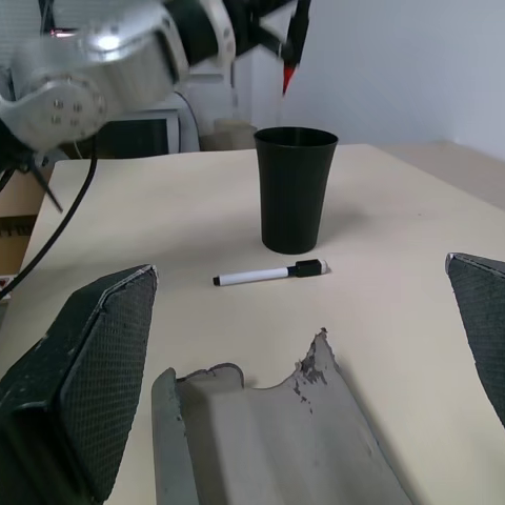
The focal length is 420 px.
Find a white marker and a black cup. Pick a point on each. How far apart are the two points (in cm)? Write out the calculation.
White marker: pixel (314, 267), depth ≈ 40.4 cm
Black cup: pixel (290, 218), depth ≈ 42.6 cm
Offset in the image plane ≈ 5.4 cm
Depth offset = 42.6 − 40.4 = 2.2 cm
Total distance = √(offset in the image plane² + depth offset²) = √(5.4² + 2.2²) = 5.8 cm
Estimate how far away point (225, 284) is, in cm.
38.5
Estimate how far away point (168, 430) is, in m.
0.214
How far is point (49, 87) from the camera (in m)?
0.265
